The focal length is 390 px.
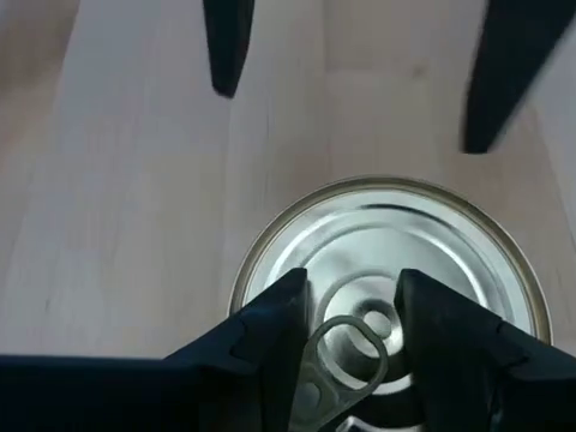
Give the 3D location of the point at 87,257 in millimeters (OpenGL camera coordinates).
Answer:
(-77, -16, -154)

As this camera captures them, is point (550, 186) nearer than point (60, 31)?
Yes

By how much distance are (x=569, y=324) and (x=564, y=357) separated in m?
0.080

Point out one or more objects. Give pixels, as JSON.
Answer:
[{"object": "pull ring", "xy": [337, 352]}]

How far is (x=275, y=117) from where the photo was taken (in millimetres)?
164

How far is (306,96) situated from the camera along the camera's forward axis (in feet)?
0.543

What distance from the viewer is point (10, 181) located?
171mm

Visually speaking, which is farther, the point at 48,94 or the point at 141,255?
the point at 48,94

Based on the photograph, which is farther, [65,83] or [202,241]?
[65,83]

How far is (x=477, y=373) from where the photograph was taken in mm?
63

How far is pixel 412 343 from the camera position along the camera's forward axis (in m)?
0.092

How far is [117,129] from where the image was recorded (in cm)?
17.2

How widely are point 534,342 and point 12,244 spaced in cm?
18.0

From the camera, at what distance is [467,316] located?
0.072m

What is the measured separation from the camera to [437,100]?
15.7 cm

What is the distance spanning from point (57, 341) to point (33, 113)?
0.103m

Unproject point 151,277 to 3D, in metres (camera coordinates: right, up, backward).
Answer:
(-0.050, -0.023, -0.147)

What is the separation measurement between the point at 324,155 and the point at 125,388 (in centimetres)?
12.9
